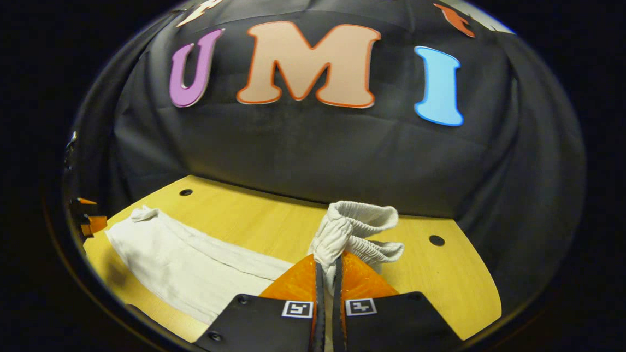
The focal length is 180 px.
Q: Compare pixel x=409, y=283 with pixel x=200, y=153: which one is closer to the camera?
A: pixel x=409, y=283
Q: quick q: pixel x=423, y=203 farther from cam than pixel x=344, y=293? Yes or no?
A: yes
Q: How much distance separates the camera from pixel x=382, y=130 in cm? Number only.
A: 46.6
